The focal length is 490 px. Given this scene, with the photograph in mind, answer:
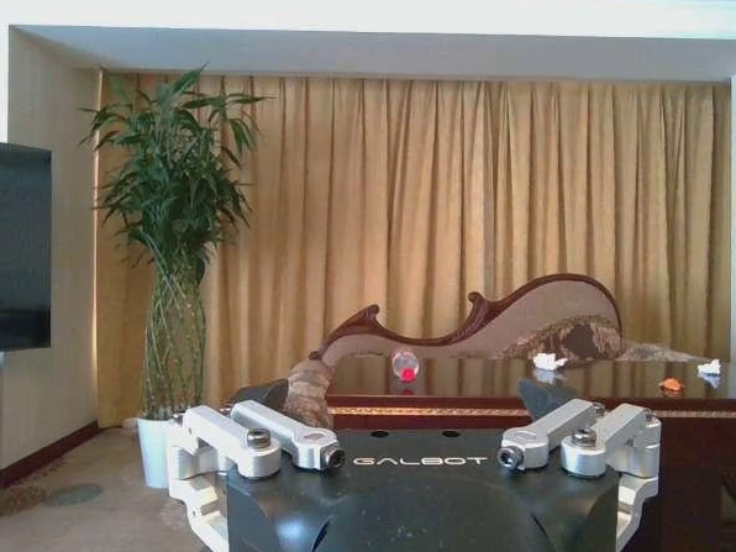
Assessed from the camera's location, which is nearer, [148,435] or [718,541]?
[718,541]

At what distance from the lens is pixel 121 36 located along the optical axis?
8.320 ft

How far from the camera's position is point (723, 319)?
10.473ft

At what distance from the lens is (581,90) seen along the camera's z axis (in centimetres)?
323.4

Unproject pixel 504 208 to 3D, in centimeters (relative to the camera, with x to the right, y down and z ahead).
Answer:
(91.8, -45.6, 324.4)

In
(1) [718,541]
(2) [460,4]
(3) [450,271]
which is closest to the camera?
(1) [718,541]

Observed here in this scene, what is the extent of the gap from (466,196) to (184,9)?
1.928 metres

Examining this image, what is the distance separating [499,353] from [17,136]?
8.860ft

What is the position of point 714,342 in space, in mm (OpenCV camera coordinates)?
(2344, 451, 3206)

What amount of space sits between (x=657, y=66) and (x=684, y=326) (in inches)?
67.13

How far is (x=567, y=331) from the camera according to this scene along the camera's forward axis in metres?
2.401

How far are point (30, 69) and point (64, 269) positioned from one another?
109.6 cm

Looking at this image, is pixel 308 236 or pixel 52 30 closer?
pixel 52 30

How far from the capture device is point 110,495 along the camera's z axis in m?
2.363

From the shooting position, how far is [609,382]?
1182mm

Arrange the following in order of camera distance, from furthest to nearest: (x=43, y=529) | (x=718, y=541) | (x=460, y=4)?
(x=460, y=4) > (x=43, y=529) > (x=718, y=541)

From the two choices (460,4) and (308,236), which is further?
(308,236)

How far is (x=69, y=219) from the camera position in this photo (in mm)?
2938

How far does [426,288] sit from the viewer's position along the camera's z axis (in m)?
3.218

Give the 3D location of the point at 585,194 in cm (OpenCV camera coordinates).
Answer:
(147.1, -55.0, 323.3)

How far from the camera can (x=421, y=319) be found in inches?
125.97

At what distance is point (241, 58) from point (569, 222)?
2312 millimetres

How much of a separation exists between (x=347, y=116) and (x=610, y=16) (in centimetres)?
160.5
